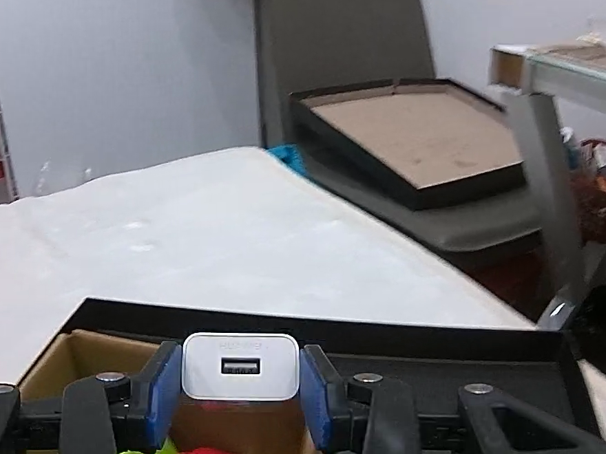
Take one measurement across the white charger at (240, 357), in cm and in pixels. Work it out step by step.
Real size ~ 1.8 cm
Opposite edges: (240, 333), (240, 401)
Size in the image = 401 - 333 = 68 px
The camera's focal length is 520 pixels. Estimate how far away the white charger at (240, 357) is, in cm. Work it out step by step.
Distance from the camera = focal length * real size / size in the image = 520 * 1.8 / 68 = 13.8 cm
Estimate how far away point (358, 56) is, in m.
0.950
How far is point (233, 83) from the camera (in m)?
1.775
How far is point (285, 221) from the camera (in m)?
0.614
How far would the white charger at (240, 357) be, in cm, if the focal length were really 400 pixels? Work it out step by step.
Distance from the camera = focal length * real size / size in the image = 400 * 1.8 / 68 = 10.6 cm
